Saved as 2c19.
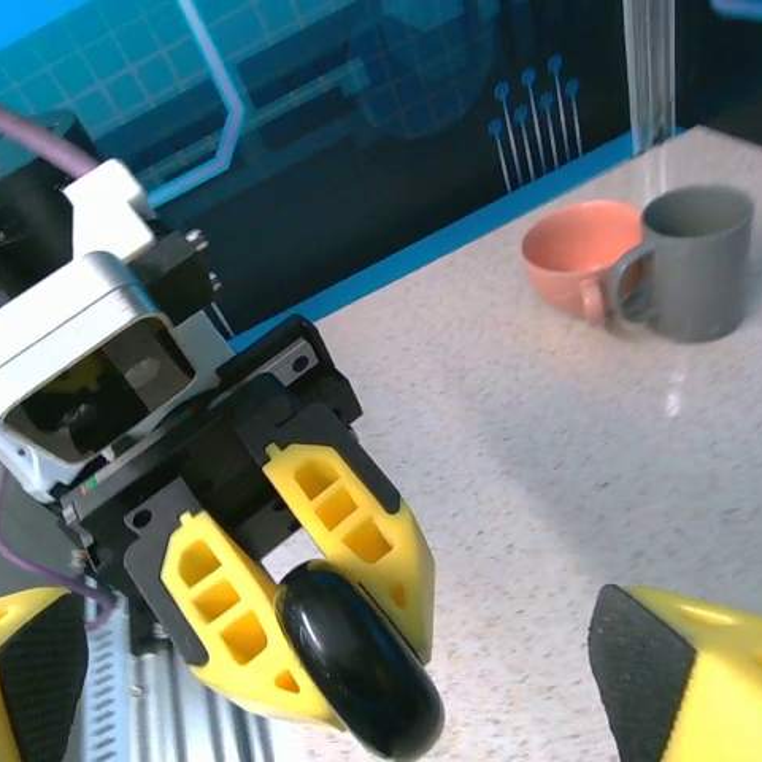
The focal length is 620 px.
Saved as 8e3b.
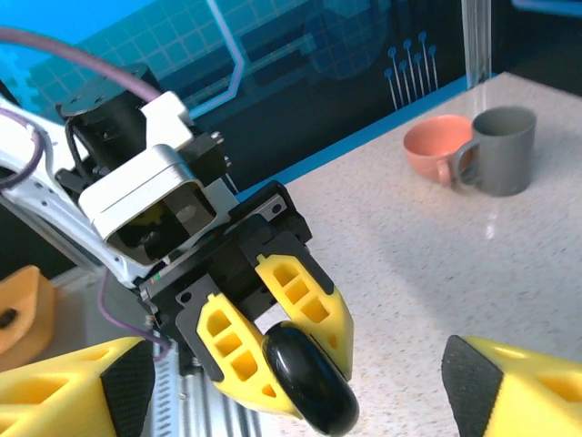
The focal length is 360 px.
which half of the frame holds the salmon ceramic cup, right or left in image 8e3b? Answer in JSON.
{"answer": "right"}
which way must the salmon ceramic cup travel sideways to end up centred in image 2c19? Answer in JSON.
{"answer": "left"}
